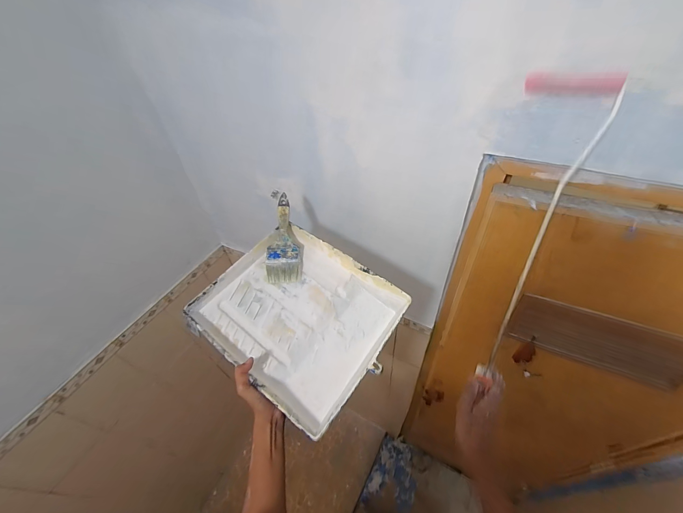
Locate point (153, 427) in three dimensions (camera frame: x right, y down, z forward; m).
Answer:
(-0.792, 0.717, 1.224)

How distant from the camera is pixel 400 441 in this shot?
2048mm

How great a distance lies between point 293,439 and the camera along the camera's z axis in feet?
6.522

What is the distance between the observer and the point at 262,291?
0.615 m

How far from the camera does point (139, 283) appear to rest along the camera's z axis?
101.6cm

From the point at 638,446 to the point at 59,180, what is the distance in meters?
1.620

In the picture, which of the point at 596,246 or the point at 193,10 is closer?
the point at 596,246

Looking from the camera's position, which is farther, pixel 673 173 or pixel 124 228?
pixel 124 228

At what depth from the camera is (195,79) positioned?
909 mm

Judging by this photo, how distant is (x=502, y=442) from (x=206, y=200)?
1808 mm

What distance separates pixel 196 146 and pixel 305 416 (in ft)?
3.194

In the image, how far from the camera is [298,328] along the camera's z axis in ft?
1.873

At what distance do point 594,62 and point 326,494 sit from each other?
7.537 feet

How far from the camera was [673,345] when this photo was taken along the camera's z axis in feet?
1.993

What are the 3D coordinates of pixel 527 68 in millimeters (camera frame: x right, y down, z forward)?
(261, -265, 409)

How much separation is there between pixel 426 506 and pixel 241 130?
7.949ft

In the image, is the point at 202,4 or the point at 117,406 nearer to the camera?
the point at 202,4

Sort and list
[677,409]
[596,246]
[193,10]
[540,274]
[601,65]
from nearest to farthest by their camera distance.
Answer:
[601,65] < [596,246] < [540,274] < [677,409] < [193,10]

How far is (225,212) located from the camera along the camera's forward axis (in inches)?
49.08

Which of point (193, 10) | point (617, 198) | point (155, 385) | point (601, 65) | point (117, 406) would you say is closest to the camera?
point (601, 65)

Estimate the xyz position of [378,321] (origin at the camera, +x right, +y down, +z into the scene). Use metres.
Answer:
(0.076, 0.133, 0.603)

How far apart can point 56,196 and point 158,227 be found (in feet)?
1.438

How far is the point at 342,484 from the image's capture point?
72.89 inches
